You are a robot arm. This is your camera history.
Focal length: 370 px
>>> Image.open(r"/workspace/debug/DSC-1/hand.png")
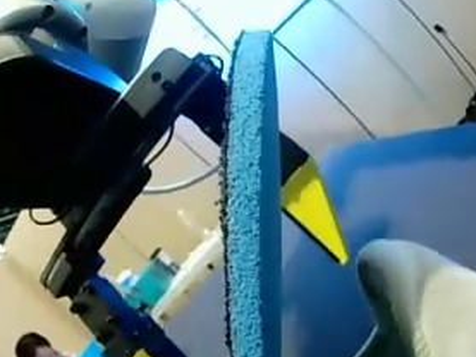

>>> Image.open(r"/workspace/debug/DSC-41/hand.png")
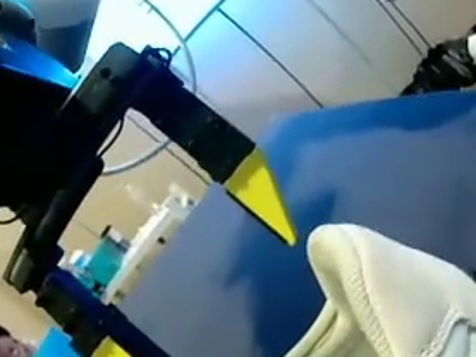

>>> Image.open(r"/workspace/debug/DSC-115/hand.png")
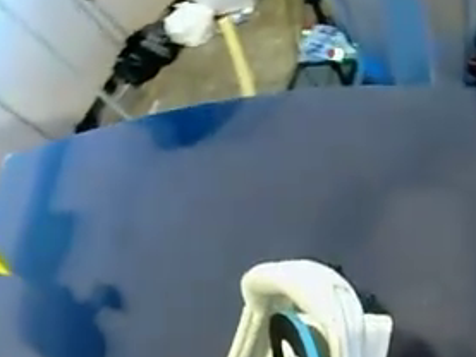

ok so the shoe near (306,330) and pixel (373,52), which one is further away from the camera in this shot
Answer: pixel (373,52)
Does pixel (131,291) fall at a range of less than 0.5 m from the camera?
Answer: yes
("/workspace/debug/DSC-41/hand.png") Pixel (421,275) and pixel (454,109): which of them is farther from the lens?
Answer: pixel (454,109)
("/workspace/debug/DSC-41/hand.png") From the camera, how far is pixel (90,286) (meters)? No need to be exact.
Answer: 1.7
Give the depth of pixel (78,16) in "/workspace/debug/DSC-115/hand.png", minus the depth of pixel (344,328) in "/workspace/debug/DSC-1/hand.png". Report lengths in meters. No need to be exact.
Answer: 1.8
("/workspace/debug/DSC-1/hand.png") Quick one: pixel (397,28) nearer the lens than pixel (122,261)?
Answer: yes
